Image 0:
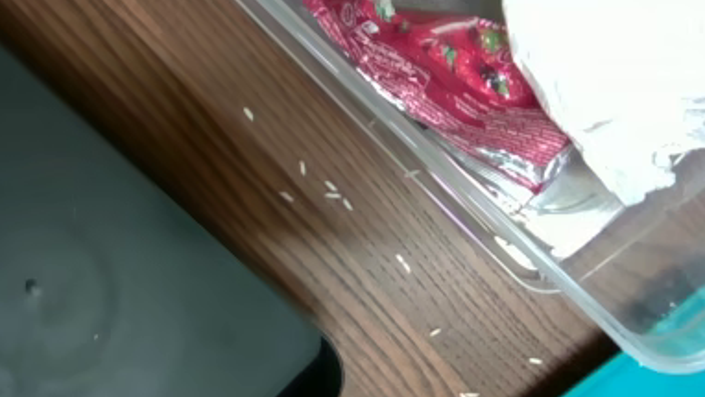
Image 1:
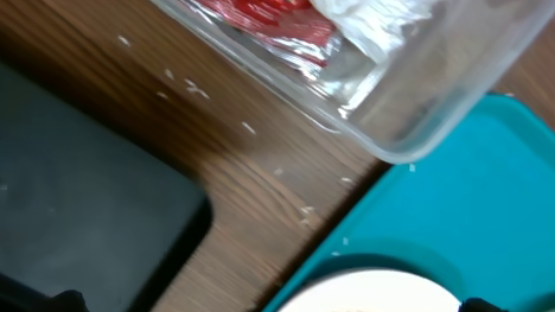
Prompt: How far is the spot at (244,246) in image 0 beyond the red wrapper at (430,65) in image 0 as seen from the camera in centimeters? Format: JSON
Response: {"value_cm": 3.9}

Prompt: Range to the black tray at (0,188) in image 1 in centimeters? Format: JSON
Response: {"value_cm": 26.8}

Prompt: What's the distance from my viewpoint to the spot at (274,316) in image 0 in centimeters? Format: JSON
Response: {"value_cm": 28.6}

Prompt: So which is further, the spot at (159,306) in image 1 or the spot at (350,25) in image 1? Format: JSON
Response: {"value": "spot at (159,306) in image 1"}

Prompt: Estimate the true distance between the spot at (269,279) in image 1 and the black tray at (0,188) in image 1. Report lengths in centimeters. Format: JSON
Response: {"value_cm": 20.8}

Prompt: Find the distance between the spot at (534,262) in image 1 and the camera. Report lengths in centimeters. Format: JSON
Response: {"value_cm": 31.7}

